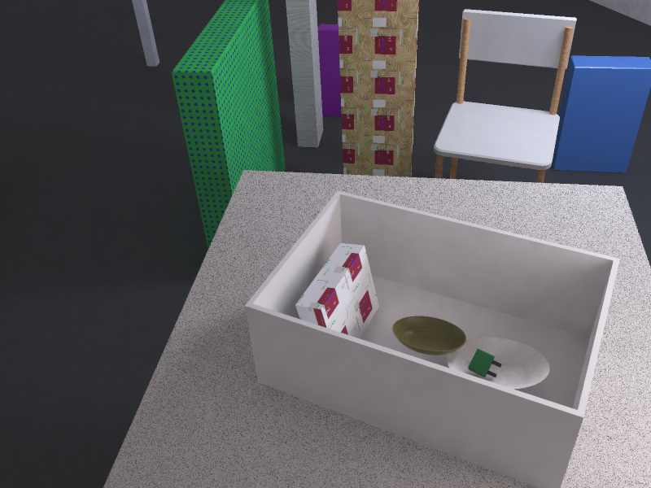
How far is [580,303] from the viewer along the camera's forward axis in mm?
1361

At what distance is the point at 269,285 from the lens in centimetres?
126.7

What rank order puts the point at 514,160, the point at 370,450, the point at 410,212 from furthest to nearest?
the point at 514,160, the point at 410,212, the point at 370,450

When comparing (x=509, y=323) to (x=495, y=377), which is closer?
(x=495, y=377)

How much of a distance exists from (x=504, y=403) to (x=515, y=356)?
0.255 m

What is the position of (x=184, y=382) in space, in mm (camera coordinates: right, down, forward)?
(-291, 286, 1364)

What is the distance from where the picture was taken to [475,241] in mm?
1386

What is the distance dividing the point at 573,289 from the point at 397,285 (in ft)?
1.298

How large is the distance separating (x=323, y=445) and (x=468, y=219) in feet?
2.543

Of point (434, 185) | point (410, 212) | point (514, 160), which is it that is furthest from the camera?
point (514, 160)

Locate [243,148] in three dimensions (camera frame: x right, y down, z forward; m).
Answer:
(-0.314, -0.367, 2.537)

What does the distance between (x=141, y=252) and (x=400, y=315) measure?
5.506 ft

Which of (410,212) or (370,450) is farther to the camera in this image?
(410,212)

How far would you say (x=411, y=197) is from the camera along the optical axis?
1833mm

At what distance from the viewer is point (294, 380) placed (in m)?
1.291

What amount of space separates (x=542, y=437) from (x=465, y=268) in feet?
1.512

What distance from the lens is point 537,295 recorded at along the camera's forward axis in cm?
139.9

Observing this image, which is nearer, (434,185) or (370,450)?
(370,450)

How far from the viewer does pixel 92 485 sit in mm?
1997

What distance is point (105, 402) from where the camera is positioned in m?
2.238

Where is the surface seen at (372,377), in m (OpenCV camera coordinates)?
(0.083, 0.238, 1.173)

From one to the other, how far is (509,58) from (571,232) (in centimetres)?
117.2

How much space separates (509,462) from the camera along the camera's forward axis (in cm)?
114.2
